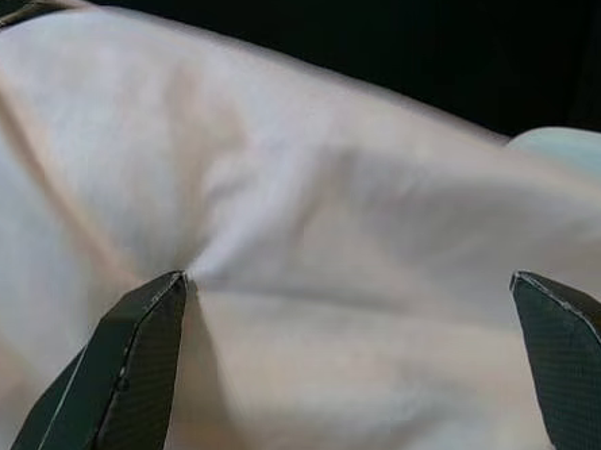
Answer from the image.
Operator: What's the depth of the surface at (195, 110) in this frame? No need to be exact. Answer in a sentence.
Robot: The estimated depth of the surface at (195, 110) from the camera is 5 in.
Operator: How far is the surface at (6, 241) from where the picture was taken? No need to be exact. Answer in a sentence.
Robot: The distance between the lens and the surface at (6, 241) is 4 in.
Operator: distance camera the surface at (164, 256)
No need to be exact. Answer in a sentence.
Robot: The estimated depth of the surface at (164, 256) from the camera is 4 in.
Operator: How distant is the surface at (88, 153) from the surface at (164, 256)? No need to be exact. Answer in a sentence.
Robot: The vector from the surface at (164, 256) to the surface at (88, 153) has a length of 1 in.
Operator: How far do you reckon the surface at (269, 177) is from the surface at (195, 110)? No need to be exact. Answer in a sentence.
Robot: The straight-line distance between the surface at (269, 177) and the surface at (195, 110) is 1 in.
